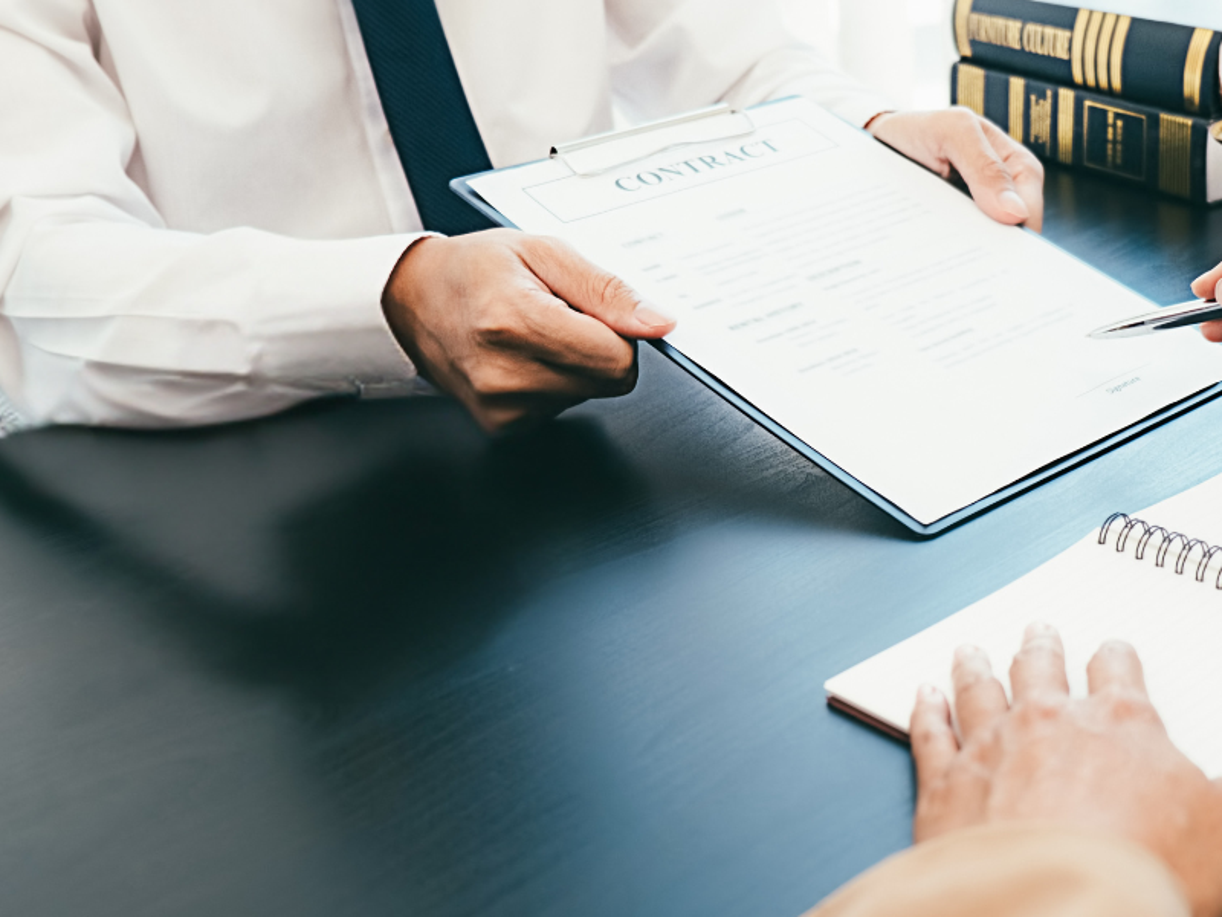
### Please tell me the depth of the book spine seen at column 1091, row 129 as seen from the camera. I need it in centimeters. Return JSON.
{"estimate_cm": 113.7}

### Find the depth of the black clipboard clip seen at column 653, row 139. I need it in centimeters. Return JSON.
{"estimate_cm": 95.5}

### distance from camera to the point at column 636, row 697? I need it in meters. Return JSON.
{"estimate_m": 0.708}

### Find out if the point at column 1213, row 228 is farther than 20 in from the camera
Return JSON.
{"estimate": true}

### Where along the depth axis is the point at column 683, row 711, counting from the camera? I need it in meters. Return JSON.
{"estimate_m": 0.699}

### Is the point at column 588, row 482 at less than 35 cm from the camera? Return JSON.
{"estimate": false}

